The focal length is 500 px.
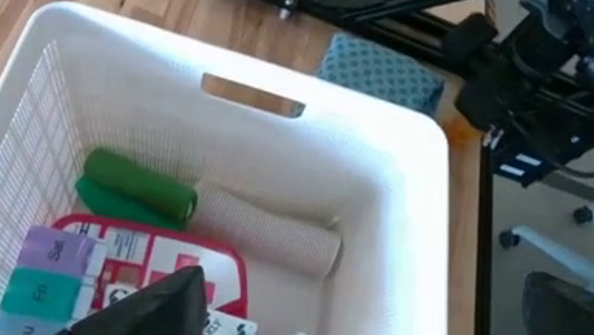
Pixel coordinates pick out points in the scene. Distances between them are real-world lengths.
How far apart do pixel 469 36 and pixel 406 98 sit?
101mm

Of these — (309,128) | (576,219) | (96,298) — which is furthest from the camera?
(576,219)

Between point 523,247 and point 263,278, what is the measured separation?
1.41 m

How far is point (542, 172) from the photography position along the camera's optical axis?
2.854 ft

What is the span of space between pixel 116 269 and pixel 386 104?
24.8 centimetres

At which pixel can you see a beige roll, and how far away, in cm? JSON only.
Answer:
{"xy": [270, 229], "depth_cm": 49.6}

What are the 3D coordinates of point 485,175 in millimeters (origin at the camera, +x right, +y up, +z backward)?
(259, -11, -674)

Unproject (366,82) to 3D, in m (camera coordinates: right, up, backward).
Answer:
(0.085, 0.102, -0.613)

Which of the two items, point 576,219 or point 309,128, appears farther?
point 576,219

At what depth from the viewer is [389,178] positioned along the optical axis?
0.43 meters

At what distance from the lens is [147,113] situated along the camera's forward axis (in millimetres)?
427

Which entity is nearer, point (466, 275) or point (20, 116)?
point (20, 116)

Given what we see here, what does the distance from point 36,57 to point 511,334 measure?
5.080ft

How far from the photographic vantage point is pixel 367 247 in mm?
450

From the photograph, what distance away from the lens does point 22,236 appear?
37.2 centimetres

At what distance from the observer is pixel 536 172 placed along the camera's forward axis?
2.856 ft

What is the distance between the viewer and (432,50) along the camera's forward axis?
71.6cm

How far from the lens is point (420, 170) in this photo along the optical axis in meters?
0.39
